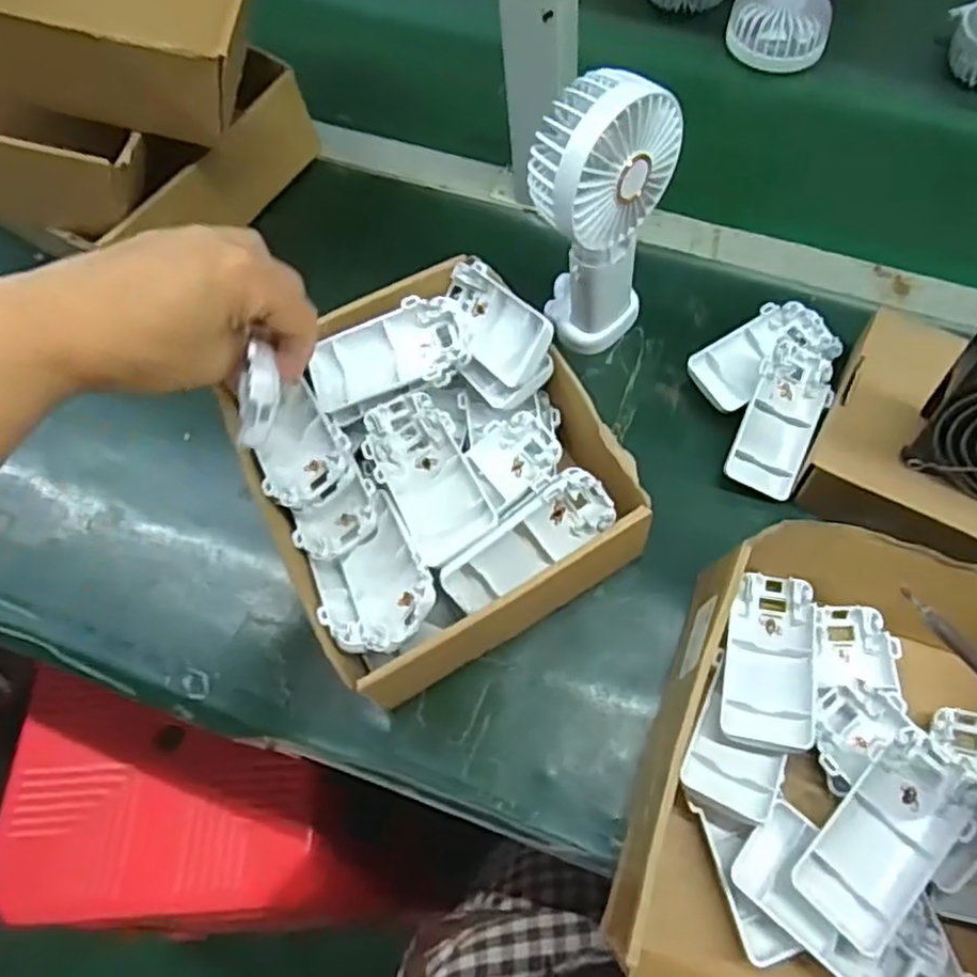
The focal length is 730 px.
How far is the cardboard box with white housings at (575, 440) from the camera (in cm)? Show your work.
Edges: (325, 314), (525, 631)
Actual size ≈ 22.1 cm
Apparent size = √((525 − 325)² + (631 − 314)²) = 375 px
Distance from the camera = focal length × actual size / apparent size = 730 × 22.1 / 375 = 43.0 cm
